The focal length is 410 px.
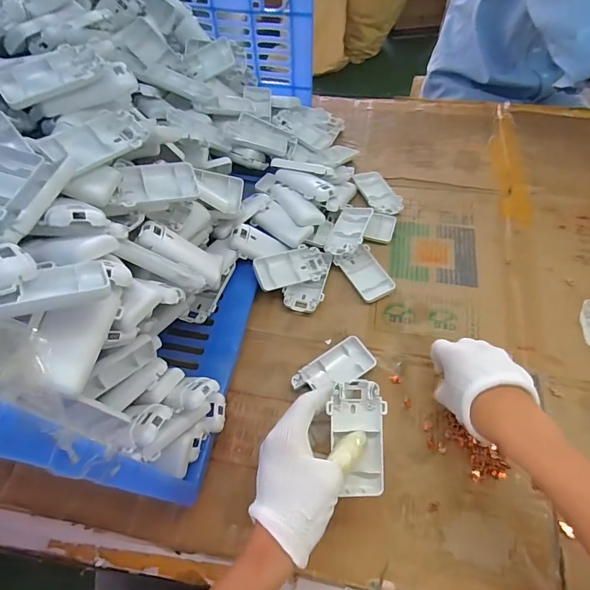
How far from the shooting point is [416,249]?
566 mm

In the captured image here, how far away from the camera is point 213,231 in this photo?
0.533 meters

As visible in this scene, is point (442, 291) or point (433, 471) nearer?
point (433, 471)

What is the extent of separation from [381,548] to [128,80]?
1.706ft

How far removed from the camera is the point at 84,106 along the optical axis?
1.315 ft

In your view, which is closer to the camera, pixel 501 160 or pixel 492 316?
pixel 492 316

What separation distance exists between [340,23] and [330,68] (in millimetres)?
172

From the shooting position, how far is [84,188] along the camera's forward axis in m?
0.382

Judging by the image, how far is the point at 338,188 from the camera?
0.583m

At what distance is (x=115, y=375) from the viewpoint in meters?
0.378

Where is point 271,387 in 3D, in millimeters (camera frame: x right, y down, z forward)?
(-27, 107, 476)

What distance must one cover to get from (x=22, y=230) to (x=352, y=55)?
6.442 feet

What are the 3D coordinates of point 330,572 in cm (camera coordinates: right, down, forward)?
(3.3, 25.7, 38.3)

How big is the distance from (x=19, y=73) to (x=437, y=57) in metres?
0.869

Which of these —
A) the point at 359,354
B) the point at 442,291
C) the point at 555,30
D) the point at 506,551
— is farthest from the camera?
the point at 555,30

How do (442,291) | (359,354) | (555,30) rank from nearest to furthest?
(359,354), (442,291), (555,30)

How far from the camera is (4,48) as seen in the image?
1.375 feet

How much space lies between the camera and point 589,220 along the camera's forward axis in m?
0.586

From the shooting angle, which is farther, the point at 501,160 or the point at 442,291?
the point at 501,160

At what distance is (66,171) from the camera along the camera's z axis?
1.093 feet

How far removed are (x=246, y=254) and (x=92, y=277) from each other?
0.238 metres

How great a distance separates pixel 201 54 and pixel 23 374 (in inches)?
21.74

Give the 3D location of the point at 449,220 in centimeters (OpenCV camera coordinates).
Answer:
(22.1, -10.7, 59.0)
